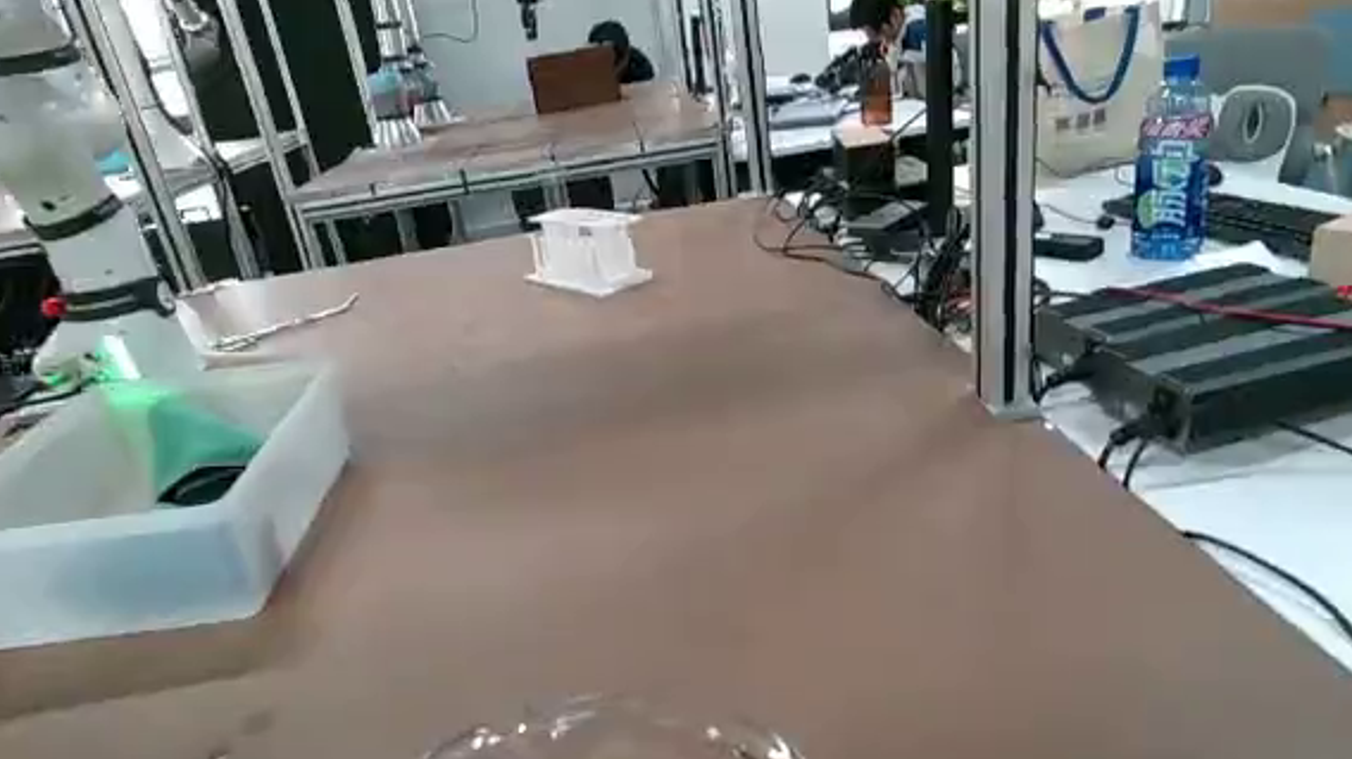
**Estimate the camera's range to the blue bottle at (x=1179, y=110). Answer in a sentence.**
In camera coordinates, the blue bottle at (x=1179, y=110) has a depth of 109.1 centimeters.

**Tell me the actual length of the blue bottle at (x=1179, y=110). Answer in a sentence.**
The real-world length of the blue bottle at (x=1179, y=110) comes to approximately 23.3 centimeters.

